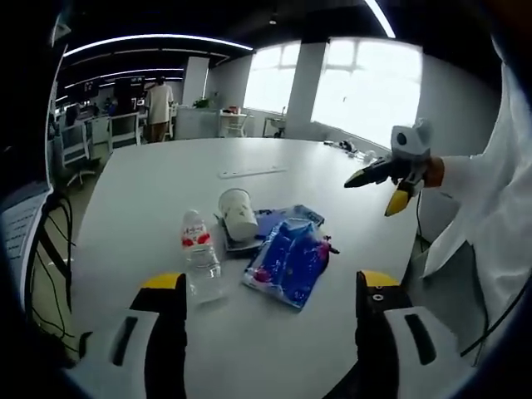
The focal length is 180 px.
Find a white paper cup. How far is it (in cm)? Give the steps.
Location: (235, 201)
Opposite edges: (230, 189), (245, 241)
Span in pixels = sqrt((245 - 230)^2 + (241 - 189)^2) = 54 px
Physical span ≈ 10.1 cm
Depth = focal length * physical span / span in pixels = 180 * 10.1 / 54 = 33.7 cm
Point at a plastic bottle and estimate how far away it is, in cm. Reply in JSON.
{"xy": [204, 272], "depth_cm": 21.0}
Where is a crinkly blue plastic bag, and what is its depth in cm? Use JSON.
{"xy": [287, 266], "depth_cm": 25.3}
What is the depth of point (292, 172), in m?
0.73
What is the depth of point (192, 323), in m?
0.17
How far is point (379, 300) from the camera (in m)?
0.07
